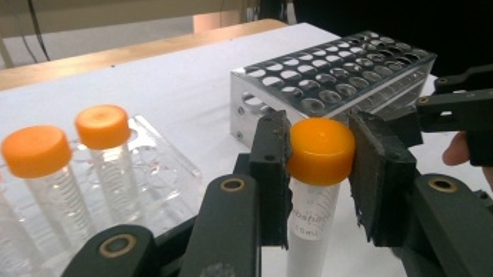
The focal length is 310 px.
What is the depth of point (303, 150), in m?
0.080
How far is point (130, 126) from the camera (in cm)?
21.3
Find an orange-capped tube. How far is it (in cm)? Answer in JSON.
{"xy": [322, 142], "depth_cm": 8.3}
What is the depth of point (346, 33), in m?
1.352
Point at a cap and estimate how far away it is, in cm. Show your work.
Position in the image: (102, 122)
Endpoints: (99, 106), (106, 147)
Size in pixels = √((106 − 99)² + (147 − 106)²) = 42 px
True size ≈ 1.9 cm
Depth = focal length × true size / size in pixels = 310 × 1.9 / 42 = 14.0 cm
